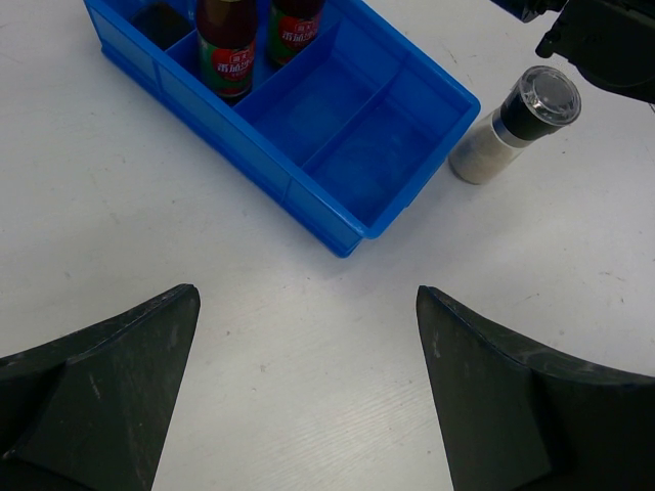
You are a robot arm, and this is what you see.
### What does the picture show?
Two dark gripper fingers over a scuffed pale table, with a blue divided bin holding brown bottles and a clear, black-topped shaker beside it.

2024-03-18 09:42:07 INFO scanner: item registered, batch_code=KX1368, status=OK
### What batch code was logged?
KX1368

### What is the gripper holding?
nothing

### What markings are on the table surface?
small dark scuffs and scratches

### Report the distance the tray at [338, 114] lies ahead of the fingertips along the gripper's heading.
~32.5 centimetres.

